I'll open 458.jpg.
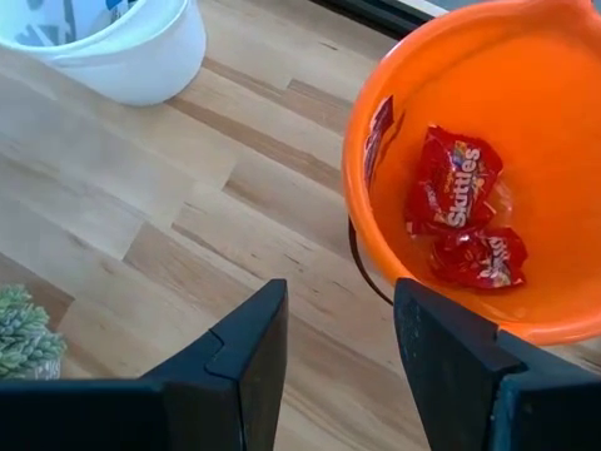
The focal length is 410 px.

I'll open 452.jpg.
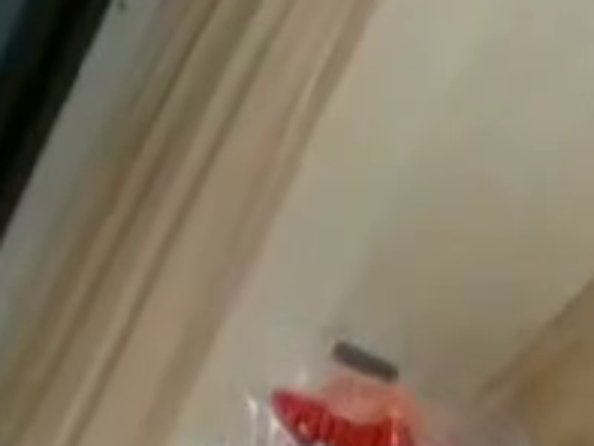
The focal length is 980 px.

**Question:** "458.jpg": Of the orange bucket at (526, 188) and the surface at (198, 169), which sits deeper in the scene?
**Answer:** the surface at (198, 169)

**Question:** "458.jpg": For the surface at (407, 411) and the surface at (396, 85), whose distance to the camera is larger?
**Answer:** the surface at (407, 411)

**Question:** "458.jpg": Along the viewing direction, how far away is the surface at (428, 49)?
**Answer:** ~8 in

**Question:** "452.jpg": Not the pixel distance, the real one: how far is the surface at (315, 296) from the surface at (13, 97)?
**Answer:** ~2 in

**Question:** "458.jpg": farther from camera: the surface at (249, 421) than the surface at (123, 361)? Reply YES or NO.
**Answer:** NO

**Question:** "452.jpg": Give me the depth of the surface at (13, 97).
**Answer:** ~5 in

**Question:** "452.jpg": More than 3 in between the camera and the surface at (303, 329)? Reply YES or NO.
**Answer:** YES

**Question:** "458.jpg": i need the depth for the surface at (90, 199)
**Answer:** ~14 in

